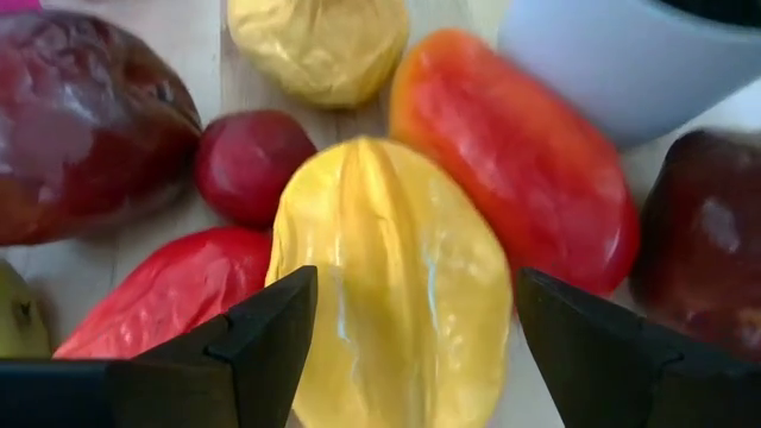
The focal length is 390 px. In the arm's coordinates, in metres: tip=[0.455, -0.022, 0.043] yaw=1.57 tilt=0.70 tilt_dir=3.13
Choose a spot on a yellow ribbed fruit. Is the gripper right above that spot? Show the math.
Yellow ribbed fruit: at (387, 274)
Going straight down, the gripper lands at: (418, 281)
Gap right in the image ≈ -0.009 m
Gap up in the image ≈ 0.001 m
Image right, in the arm's axes = (cos(yaw), sin(yaw)) = (cos(1.57), sin(1.57)) = (0.001, 1.000)
Image up, in the arm's axes = (-sin(yaw), cos(yaw)) = (-1.000, 0.001)
Move = gap right · image right + gap up · image up = -0.009 · (0.001, 1.000) + 0.001 · (-1.000, 0.001) = (-0.001, -0.009) m
Goal = tip + move = (0.455, -0.022) + (-0.001, -0.009) = (0.454, -0.031) m
Distance to move = √((-0.001)² + (-0.009)²) = 0.009 m
Lined up (within 0.02 m)? 0.009 < 0.02, so yes
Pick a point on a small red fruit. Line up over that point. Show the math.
Small red fruit: at (249, 161)
Going straight down, the gripper lands at: (418, 281)
Gap right in the image ≈ -0.055 m
Gap up in the image ≈ 0.042 m
Image right, in the arm's axes = (cos(yaw), sin(yaw)) = (cos(1.57), sin(1.57)) = (0.001, 1.000)
Image up, in the arm's axes = (-sin(yaw), cos(yaw)) = (-1.000, 0.001)
Move = gap right · image right + gap up · image up = -0.055 · (0.001, 1.000) + 0.042 · (-1.000, 0.001) = (-0.042, -0.055) m
Goal = tip + move = (0.455, -0.022) + (-0.042, -0.055) = (0.413, -0.077) m
Distance to move = √((-0.042)² + (-0.055)²) = 0.069 m
Lined up before moving (within 0.02 m)? 0.069 ≥ 0.02, so no
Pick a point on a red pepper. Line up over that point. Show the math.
Red pepper: at (167, 296)
Going straight down, the gripper lands at: (418, 281)
Gap right in the image ≈ -0.073 m
Gap up in the image ≈ -0.004 m
Image right, in the arm's axes = (cos(yaw), sin(yaw)) = (cos(1.57), sin(1.57)) = (0.001, 1.000)
Image up, in the arm's axes = (-sin(yaw), cos(yaw)) = (-1.000, 0.001)
Move = gap right · image right + gap up · image up = -0.073 · (0.001, 1.000) + (-0.004) · (-1.000, 0.001) = (0.004, -0.073) m
Goal = tip + move = (0.455, -0.022) + (0.004, -0.073) = (0.459, -0.095) m
Distance to move = √(0.004² + (-0.073)²) = 0.073 m
Lined up before moving (within 0.02 m)? 0.073 ≥ 0.02, so no
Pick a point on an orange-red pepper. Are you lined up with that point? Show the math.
Orange-red pepper: at (511, 167)
Going straight down, the gripper lands at: (418, 281)
Gap right in the image ≈ 0.031 m
Gap up in the image ≈ 0.037 m
Image right, in the arm's axes = (cos(yaw), sin(yaw)) = (cos(1.57), sin(1.57)) = (0.001, 1.000)
Image up, in the arm's axes = (-sin(yaw), cos(yaw)) = (-1.000, 0.001)
Move = gap right · image right + gap up · image up = 0.031 · (0.001, 1.000) + 0.037 · (-1.000, 0.001) = (-0.037, 0.031) m
Goal = tip + move = (0.455, -0.022) + (-0.037, 0.031) = (0.418, 0.009) m
Distance to move = √((-0.037)² + 0.031²) = 0.048 m
Lined up (within 0.02 m)? 0.048 ≥ 0.02, so no
